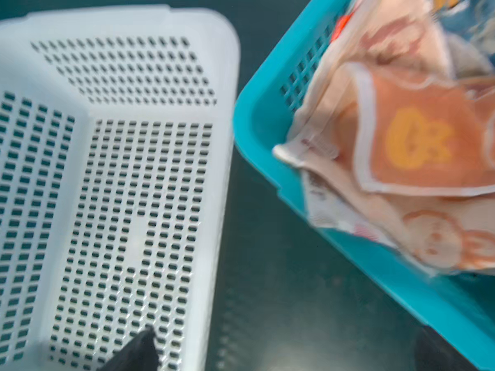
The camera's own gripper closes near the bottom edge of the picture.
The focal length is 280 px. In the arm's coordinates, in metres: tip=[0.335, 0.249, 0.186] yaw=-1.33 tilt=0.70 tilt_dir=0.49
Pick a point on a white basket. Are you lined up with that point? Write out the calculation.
White basket: pixel (62, 245)
Where the gripper would land if lowered vertically: (312, 287)
Error right in the picture: about -0.291 m
Error up in the picture: about 0.038 m
Picture right, in the arm's axes = (cos(yaw), sin(yaw)) = (cos(-1.33), sin(-1.33)) = (0.238, -0.971)
Picture up, in the arm's axes = (-sin(yaw), cos(yaw)) = (0.971, 0.238)
Move = error right * picture right + error up * picture up = -0.291 * (0.238, -0.971) + 0.038 * (0.971, 0.238) = (-0.032, 0.292) m
Goal = tip + move = (0.335, 0.249) + (-0.032, 0.292) = (0.303, 0.541) m
Distance to move = sqrt((-0.032)^2 + 0.292^2) = 0.294 m
Lined up (within 0.02 m)? 0.294 >= 0.02, so no
